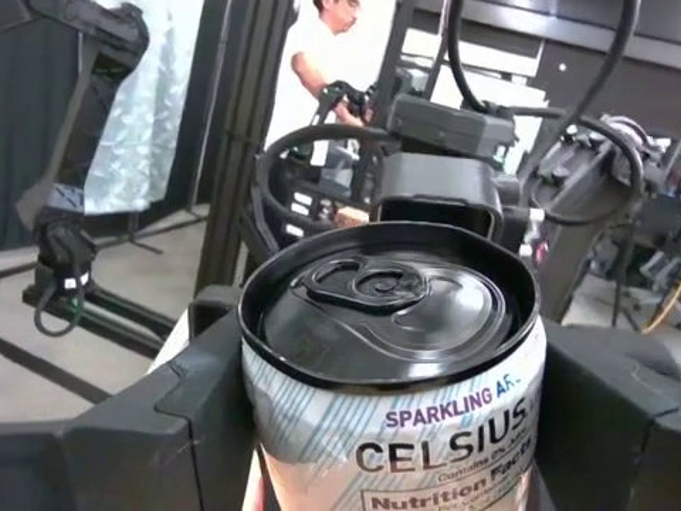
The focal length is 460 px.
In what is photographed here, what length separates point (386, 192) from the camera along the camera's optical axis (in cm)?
17.0

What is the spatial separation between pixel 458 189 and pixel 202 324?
112mm

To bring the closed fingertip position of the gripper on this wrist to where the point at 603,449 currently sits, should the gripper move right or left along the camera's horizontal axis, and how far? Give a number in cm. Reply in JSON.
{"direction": "right", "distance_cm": 2.7}

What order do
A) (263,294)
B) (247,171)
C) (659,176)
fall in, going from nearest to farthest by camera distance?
(263,294)
(659,176)
(247,171)

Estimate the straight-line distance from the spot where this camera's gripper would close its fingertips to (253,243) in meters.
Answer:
0.423

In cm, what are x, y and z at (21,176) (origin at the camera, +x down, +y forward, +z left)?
(-38.8, 229.2, 156.6)

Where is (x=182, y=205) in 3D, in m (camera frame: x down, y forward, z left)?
(-0.374, 3.442, 1.168)

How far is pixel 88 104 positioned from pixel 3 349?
1.618 m

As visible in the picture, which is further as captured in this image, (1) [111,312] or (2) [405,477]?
(1) [111,312]

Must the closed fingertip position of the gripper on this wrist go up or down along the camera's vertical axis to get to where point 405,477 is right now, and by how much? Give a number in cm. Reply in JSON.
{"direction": "down", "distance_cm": 1.7}

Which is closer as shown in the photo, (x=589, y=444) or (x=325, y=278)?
(x=589, y=444)

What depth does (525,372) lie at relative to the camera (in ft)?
0.239

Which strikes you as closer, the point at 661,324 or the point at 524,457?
the point at 524,457

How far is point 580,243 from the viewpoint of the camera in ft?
1.520

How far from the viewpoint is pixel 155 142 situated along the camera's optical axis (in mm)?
2870

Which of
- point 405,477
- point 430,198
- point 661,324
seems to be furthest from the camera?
point 661,324

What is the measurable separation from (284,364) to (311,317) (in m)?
0.015

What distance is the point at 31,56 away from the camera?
2125 millimetres

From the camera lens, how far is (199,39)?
292.9 cm

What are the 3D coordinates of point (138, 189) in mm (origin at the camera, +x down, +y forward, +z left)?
(-408, 2869, 1245)

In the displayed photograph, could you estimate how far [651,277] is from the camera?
359.0 cm

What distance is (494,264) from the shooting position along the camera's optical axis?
0.302 ft

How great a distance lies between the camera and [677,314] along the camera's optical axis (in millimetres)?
3967

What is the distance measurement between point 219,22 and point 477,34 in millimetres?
1980

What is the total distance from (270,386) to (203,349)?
0.048 ft

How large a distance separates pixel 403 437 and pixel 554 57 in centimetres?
406.2

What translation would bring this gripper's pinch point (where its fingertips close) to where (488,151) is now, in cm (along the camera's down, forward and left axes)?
(-6.9, 11.7, -6.0)
